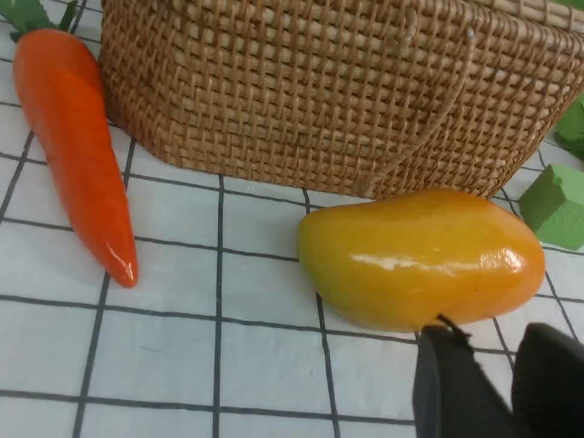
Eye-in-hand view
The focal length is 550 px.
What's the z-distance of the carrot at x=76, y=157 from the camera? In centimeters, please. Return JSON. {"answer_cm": 25.8}
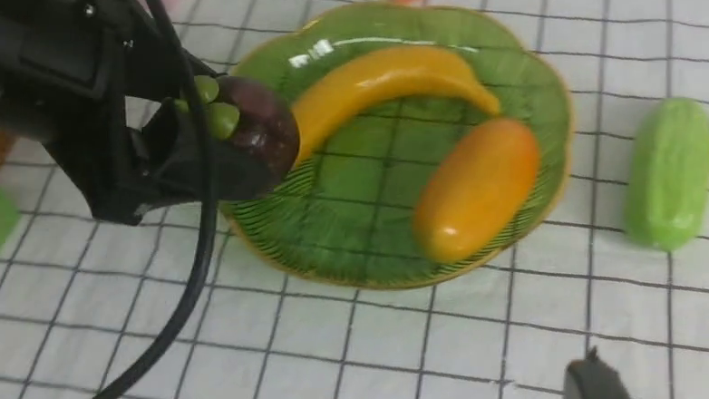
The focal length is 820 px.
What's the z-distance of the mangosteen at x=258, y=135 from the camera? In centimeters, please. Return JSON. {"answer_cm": 41.5}
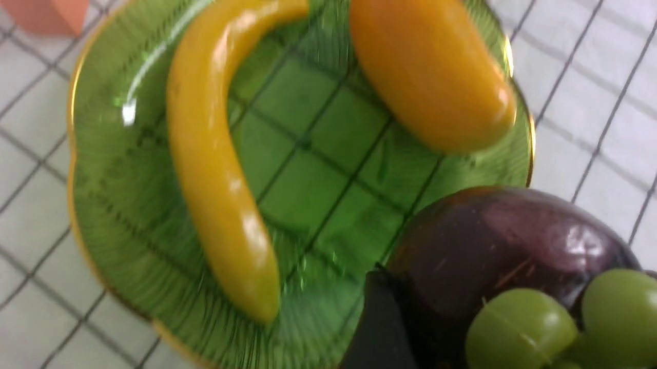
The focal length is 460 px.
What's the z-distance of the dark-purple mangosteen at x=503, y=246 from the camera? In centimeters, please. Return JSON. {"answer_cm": 9.7}
